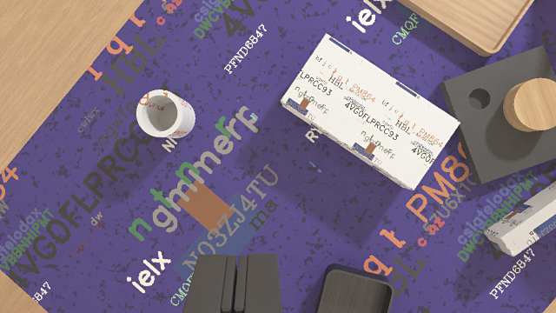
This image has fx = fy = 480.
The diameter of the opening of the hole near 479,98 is 2 cm.
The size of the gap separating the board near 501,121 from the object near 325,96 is 1 cm.
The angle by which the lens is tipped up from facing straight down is 3 deg.
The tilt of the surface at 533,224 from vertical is 90 deg.
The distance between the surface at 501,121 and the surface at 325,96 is 17 cm.
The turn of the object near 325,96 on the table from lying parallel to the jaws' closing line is 35 deg.
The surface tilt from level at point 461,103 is 0 deg.
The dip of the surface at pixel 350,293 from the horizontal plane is 0 deg.
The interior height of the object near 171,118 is 5 cm.
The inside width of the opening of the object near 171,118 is 3 cm.
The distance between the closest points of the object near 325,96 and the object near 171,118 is 9 cm.
